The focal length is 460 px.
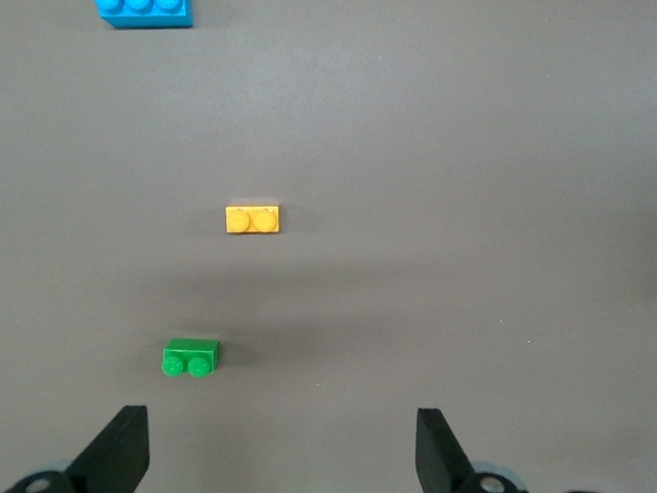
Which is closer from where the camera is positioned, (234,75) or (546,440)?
(234,75)

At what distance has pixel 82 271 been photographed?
22.62 inches

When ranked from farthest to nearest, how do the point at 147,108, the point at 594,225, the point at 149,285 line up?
1. the point at 594,225
2. the point at 149,285
3. the point at 147,108

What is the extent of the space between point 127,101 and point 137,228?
156 mm

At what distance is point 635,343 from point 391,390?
1.175 feet

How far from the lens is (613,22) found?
0.575m

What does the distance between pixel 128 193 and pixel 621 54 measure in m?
0.647

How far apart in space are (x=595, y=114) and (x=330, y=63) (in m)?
0.349

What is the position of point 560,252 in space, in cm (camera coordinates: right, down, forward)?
(31.5, 0.9, 62.6)

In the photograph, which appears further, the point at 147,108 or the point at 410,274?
the point at 410,274

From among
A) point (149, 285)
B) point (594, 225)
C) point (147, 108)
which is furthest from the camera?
point (594, 225)

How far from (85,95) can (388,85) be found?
1.217ft

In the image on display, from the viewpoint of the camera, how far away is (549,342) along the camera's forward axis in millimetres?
650

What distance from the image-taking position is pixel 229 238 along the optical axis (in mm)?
584

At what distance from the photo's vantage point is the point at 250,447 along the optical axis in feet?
2.102

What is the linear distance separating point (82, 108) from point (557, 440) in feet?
2.616

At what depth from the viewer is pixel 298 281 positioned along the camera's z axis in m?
0.602

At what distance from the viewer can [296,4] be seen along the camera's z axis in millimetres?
539

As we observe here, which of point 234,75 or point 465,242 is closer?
point 234,75

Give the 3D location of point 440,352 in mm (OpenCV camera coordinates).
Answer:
(155, 148, 638)

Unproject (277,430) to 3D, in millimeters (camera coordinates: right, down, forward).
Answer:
(-73, 260, 639)

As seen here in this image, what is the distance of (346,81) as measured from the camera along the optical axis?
0.561 m

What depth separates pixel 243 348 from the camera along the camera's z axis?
2.009 feet
